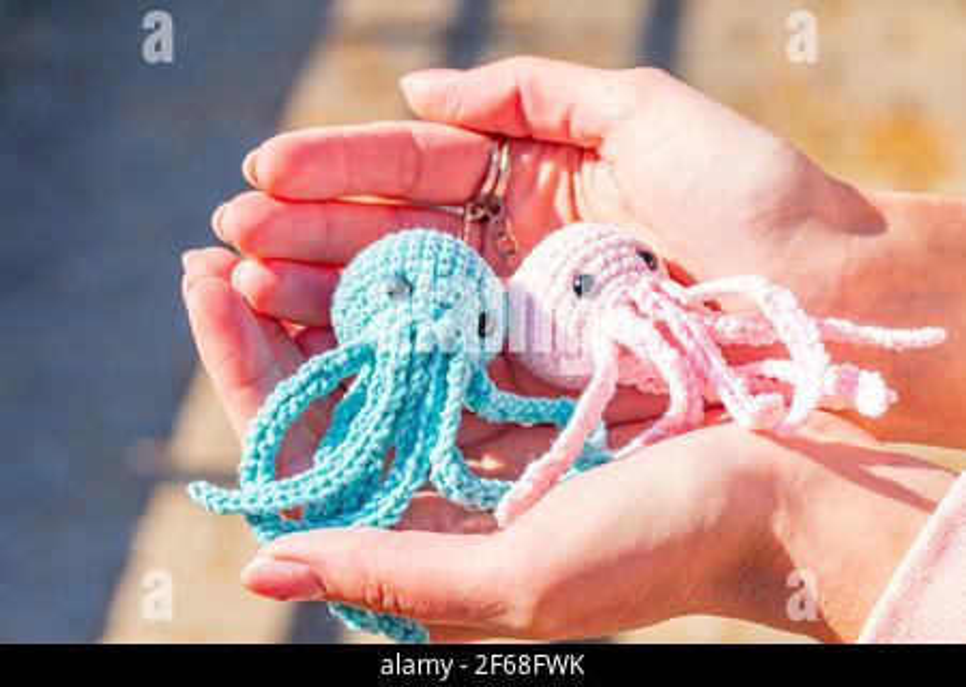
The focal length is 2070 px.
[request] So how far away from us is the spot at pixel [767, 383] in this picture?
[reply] 51.6 cm
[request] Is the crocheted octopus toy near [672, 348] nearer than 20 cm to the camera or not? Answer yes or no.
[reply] no
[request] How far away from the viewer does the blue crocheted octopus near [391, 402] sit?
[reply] 49.7 cm
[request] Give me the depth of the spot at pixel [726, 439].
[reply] 48.8 cm
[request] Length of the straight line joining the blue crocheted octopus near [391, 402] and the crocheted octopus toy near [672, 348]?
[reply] 7.0 cm
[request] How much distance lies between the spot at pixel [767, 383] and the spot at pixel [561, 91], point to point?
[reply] 9.5 cm
